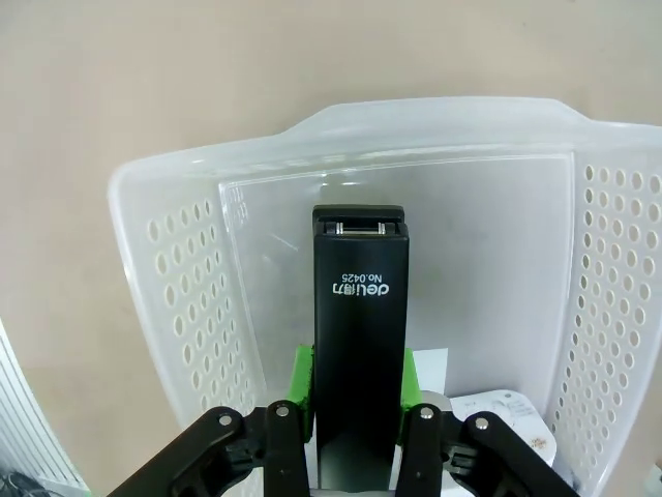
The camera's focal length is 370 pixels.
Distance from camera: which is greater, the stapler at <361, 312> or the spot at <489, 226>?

the spot at <489, 226>

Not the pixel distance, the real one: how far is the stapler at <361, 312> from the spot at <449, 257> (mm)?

about 90 mm

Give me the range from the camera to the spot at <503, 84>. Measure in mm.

about 166 mm

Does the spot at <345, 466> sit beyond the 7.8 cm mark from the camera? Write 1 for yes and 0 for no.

1

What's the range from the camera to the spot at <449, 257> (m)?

about 0.190 m

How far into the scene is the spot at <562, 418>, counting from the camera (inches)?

about 7.6 in

